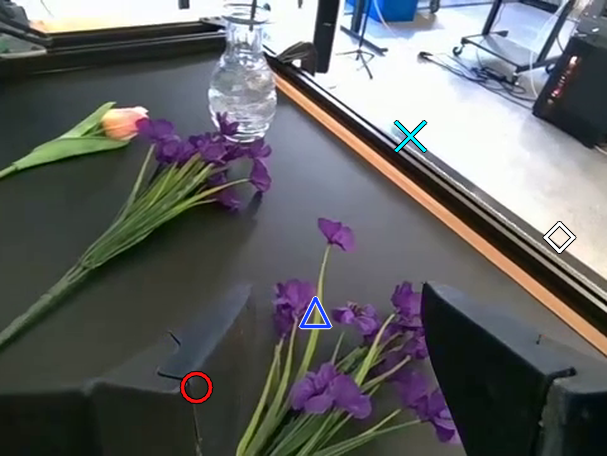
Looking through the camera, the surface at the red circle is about 6cm away.
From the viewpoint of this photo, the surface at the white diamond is 184cm away.
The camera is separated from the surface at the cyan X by 231cm.
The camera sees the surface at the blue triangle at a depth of 26cm.
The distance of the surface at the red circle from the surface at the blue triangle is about 20cm.
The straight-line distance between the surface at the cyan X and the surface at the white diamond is 93cm.
